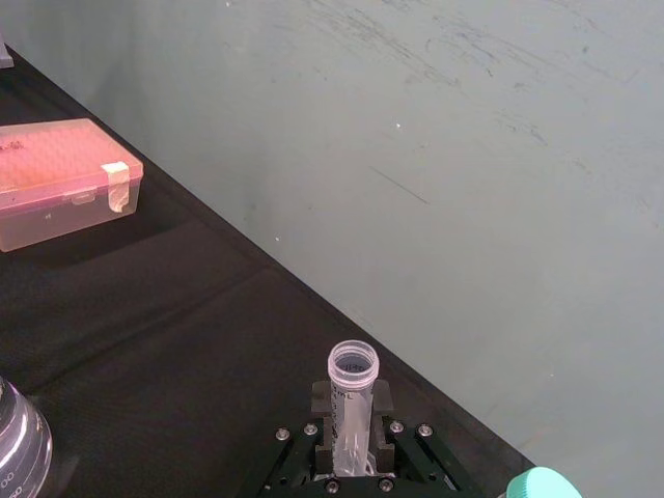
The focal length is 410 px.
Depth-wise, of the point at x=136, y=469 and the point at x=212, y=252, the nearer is the point at x=136, y=469.
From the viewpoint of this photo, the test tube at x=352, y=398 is 0.145 m away.
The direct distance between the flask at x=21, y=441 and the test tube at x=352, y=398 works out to 0.158 m.
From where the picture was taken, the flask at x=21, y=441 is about 0.186 m away.
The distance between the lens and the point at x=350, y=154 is 0.723 m.
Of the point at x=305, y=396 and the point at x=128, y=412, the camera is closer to the point at x=128, y=412.
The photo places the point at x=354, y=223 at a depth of 0.775 m.
